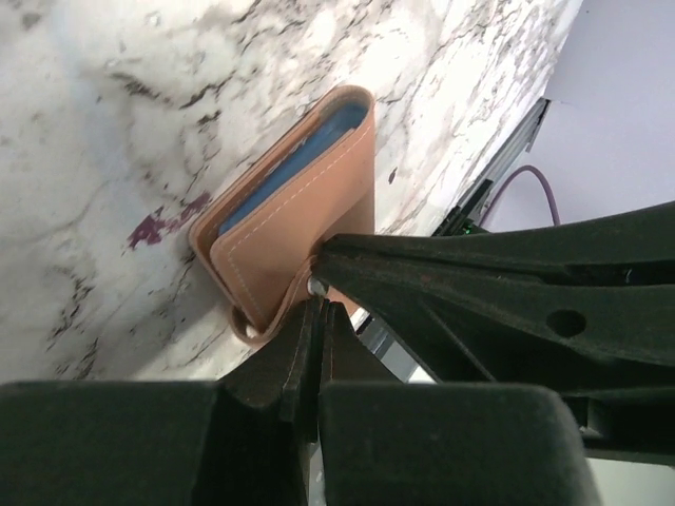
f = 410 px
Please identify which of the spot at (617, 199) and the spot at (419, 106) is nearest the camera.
The spot at (419, 106).
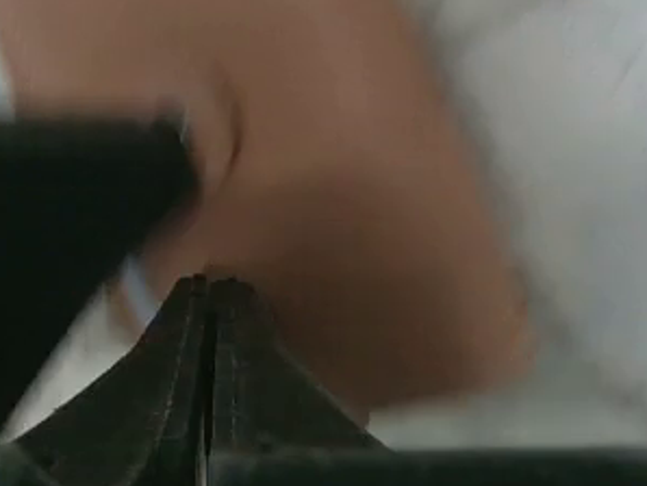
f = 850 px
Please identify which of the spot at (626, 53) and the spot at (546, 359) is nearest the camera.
The spot at (626, 53).
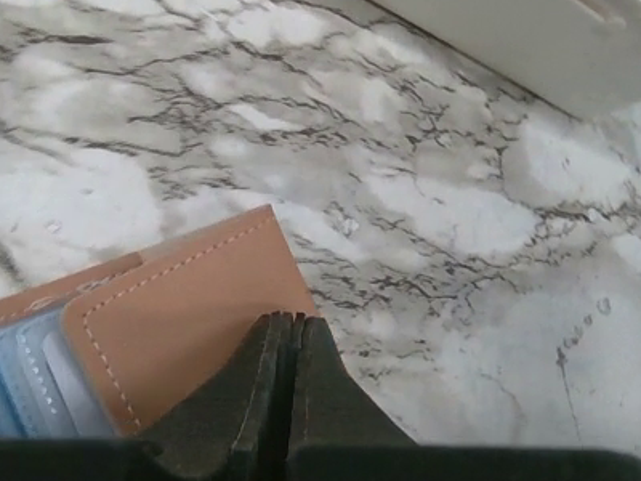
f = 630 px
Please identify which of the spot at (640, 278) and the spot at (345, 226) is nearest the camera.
The spot at (345, 226).
